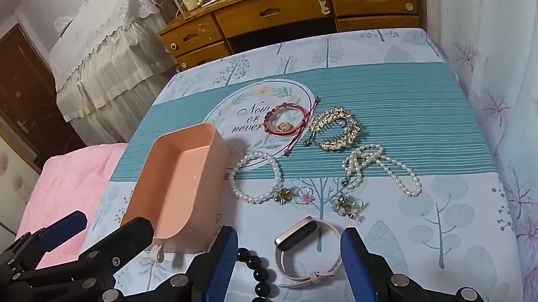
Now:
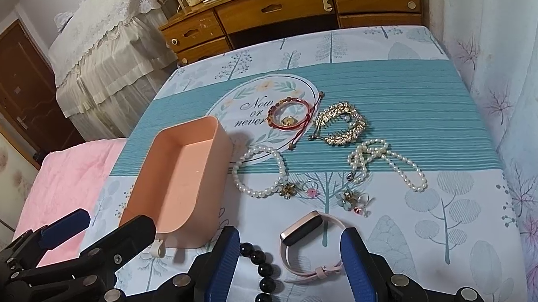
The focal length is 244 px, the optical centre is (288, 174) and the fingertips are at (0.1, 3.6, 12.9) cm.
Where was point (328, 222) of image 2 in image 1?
[322, 227]
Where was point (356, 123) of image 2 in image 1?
[351, 128]
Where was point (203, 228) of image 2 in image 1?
[200, 234]
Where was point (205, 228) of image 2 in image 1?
[203, 233]
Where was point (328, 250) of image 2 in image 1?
[322, 255]
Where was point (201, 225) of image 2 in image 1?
[199, 230]
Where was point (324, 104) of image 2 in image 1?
[319, 109]
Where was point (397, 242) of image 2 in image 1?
[391, 248]
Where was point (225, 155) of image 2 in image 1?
[222, 161]
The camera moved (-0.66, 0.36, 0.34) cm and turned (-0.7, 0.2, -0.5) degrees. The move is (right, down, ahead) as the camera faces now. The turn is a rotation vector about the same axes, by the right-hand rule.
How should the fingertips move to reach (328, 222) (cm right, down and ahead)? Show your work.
In image 1: (322, 227)
Lens distortion: small
With the camera's turn undone = (322, 227) rotated by (0.7, -0.2, 0.5) degrees = (321, 224)
Disparity in x = 321 - 328 = -7 px, too small to triangulate
Depth by eye: about 23.6 cm
Right of the camera: about 3.9 cm
Down from the camera: about 4.8 cm
From the fingertips = (right, down, depth) - fingertips = (3.9, 4.8, 23.6) - (0.1, 3.6, 12.9) = (3.8, 1.2, 10.7) cm
Would the fingertips close on that exact spot? no
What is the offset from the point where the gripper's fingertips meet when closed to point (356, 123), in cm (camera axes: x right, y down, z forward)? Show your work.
In image 1: (351, 128)
Lens distortion: small
With the camera's turn undone = (351, 128) rotated by (0.7, -0.2, 0.5) degrees = (351, 125)
Disparity in x = 351 - 356 = -5 px, too small to triangulate
Depth by eye: about 28.3 cm
Right of the camera: about 8.2 cm
Down from the camera: about -6.2 cm
From the fingertips = (right, down, depth) - fingertips = (8.2, -6.2, 28.3) - (0.1, 3.6, 12.9) = (8.1, -9.8, 15.4) cm
Would the fingertips close on that exact spot? no
